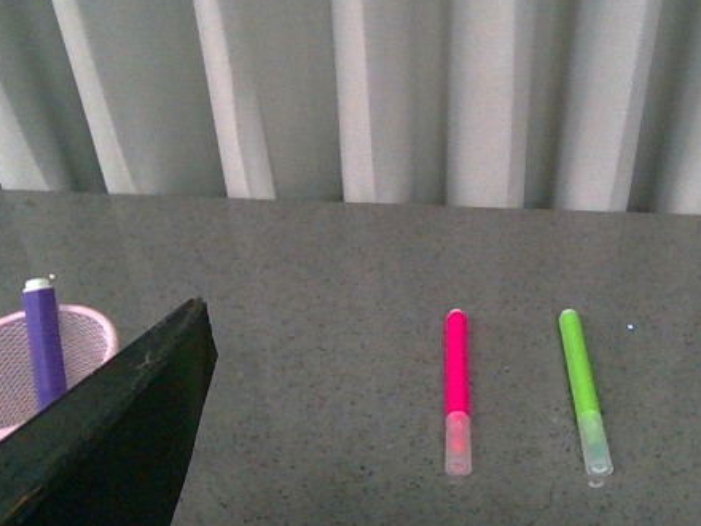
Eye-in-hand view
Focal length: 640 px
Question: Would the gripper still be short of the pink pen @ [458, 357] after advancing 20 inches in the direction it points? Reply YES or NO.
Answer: NO

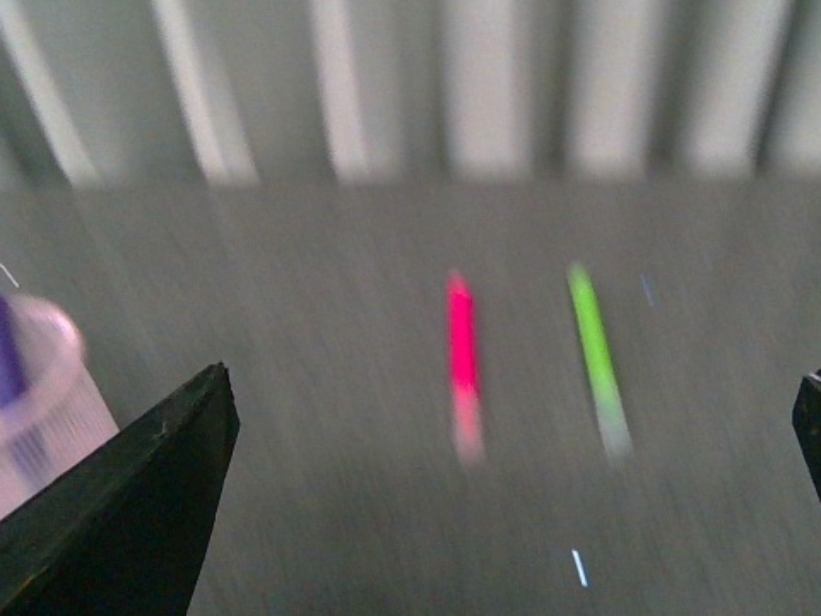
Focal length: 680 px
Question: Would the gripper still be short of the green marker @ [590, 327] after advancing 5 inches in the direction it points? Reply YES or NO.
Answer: YES

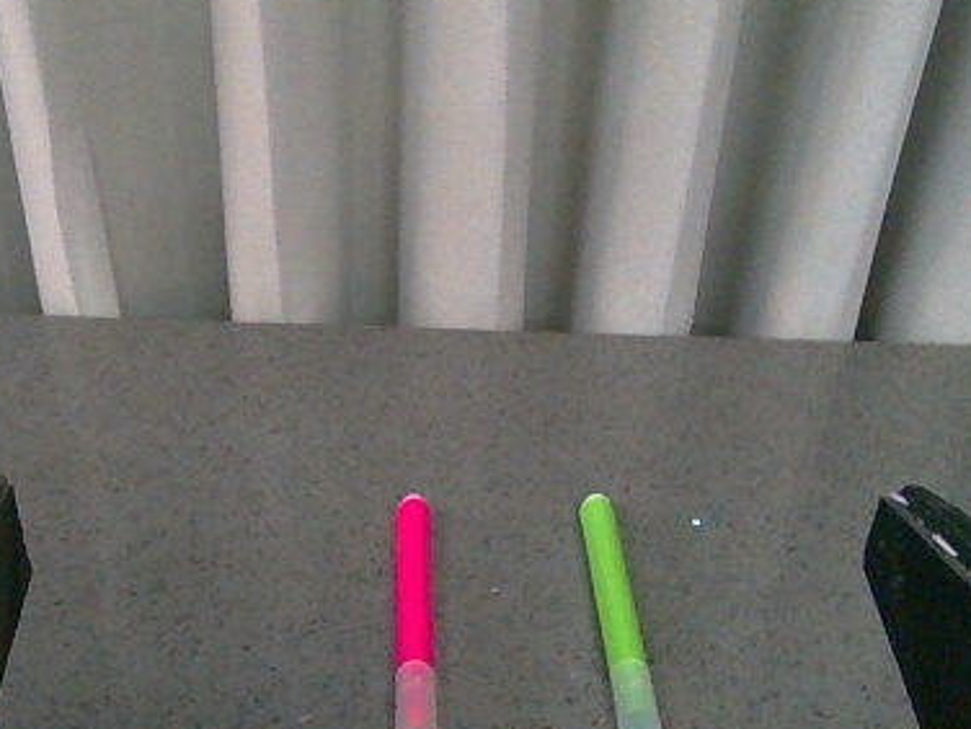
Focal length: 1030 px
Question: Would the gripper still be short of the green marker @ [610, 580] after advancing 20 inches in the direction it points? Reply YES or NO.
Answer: NO

